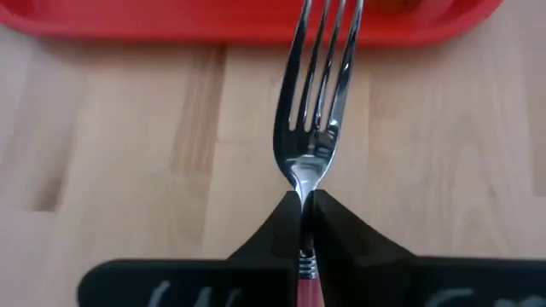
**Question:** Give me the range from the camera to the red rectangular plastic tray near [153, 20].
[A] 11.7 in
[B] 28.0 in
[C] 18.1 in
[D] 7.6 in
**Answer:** [D]

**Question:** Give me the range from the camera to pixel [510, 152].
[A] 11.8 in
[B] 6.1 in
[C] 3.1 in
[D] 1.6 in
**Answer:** [B]

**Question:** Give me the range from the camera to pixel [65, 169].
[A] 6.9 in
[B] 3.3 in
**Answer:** [A]

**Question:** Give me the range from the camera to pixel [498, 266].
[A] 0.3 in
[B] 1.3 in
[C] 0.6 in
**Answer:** [B]

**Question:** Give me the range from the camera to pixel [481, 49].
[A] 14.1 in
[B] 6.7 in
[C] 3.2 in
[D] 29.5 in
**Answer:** [B]

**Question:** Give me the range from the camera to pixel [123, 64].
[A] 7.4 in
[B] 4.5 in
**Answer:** [A]

